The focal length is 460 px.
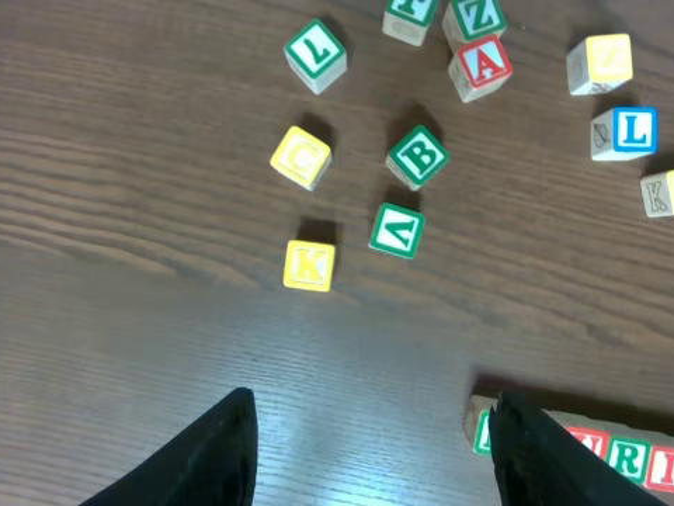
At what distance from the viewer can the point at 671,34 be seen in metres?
0.315

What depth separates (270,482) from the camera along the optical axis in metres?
0.332

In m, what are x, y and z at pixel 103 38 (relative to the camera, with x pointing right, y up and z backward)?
(-0.164, 0.151, -0.332)

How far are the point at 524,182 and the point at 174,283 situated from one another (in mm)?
261

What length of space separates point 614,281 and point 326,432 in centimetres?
23.7

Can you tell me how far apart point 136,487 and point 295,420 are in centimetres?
28.6

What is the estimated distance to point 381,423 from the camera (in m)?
0.329

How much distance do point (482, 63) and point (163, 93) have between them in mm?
221

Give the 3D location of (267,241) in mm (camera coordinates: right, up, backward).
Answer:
(-49, 8, -329)

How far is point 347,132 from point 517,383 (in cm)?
21.9

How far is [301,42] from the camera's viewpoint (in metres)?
0.296

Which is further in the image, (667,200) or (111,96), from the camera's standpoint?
(111,96)

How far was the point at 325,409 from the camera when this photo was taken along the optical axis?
330 millimetres

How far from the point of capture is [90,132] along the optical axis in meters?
0.333

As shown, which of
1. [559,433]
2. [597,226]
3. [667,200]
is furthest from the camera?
[597,226]

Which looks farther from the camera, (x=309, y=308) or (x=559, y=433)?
(x=309, y=308)

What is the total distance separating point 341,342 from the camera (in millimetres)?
329

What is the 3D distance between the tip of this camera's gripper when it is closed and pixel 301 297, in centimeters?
23.6

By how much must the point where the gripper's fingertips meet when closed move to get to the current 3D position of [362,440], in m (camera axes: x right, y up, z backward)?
(0.013, -0.102, -0.234)

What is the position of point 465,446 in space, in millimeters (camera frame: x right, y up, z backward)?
(94, -141, -327)

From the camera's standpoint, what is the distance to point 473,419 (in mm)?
306

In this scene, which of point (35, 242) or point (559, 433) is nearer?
point (559, 433)

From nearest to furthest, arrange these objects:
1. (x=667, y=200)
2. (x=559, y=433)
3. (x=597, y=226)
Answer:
(x=559, y=433)
(x=667, y=200)
(x=597, y=226)

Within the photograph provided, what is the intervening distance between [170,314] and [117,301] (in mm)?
39

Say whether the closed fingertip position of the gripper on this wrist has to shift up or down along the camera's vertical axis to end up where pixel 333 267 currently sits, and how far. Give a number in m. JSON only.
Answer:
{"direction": "up", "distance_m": 0.023}

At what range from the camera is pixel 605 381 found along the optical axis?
12.66 inches

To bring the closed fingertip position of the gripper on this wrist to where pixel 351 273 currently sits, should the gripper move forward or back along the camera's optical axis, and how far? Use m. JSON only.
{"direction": "forward", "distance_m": 0.232}
